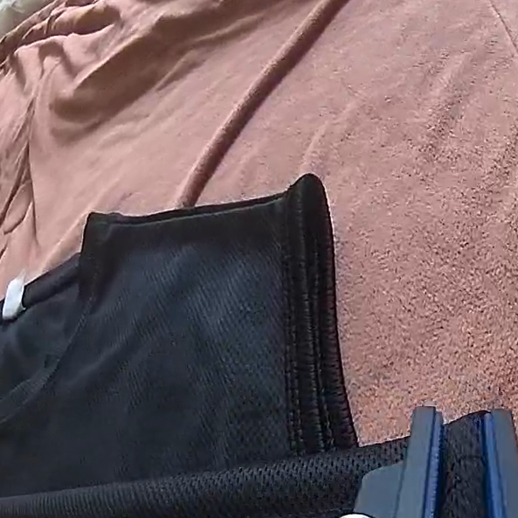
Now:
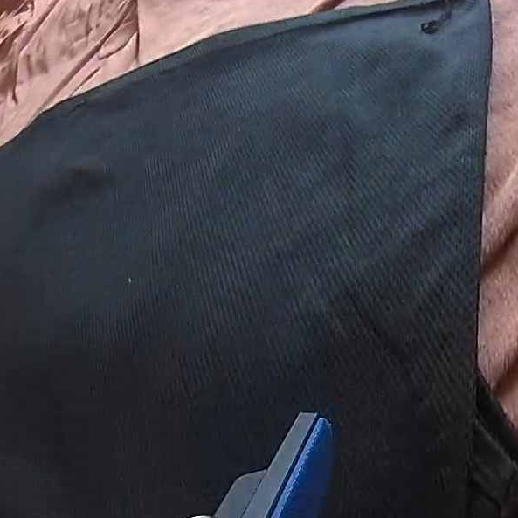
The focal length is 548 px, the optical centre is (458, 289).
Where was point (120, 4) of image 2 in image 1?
[15, 160]
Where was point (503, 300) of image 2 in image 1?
out of view
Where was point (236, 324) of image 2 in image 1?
out of view
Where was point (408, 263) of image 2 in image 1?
out of view
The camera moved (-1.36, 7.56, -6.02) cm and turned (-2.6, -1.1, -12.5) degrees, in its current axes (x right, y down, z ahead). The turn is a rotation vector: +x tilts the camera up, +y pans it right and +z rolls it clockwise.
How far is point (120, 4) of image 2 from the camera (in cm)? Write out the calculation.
Match in image 1: (15, 160)
Lens distortion: too large to triangulate
Depth: about 44.6 cm
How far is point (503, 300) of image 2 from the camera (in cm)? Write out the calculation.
Match in image 1: out of view, so can't triangulate
Depth: about 17.7 cm
